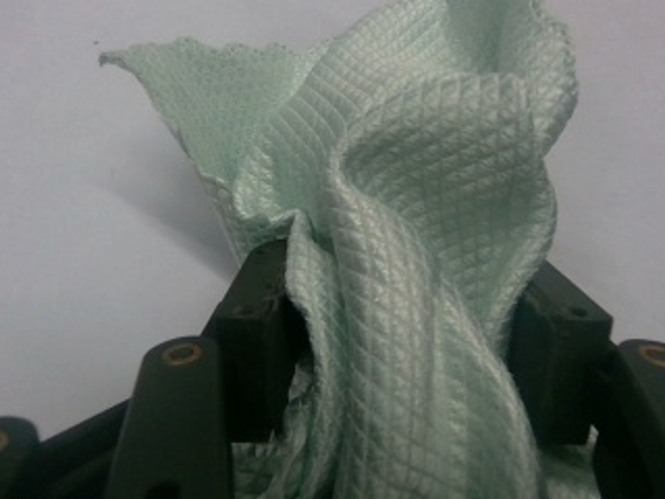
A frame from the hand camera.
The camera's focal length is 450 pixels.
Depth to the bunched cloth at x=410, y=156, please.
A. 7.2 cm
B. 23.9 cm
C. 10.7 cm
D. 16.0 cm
A
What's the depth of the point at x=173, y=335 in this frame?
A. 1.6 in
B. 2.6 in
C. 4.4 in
C
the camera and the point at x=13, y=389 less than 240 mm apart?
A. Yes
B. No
A
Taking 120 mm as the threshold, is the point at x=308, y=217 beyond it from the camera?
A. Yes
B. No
B
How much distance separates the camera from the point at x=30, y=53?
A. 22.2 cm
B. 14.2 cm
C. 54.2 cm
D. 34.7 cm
B
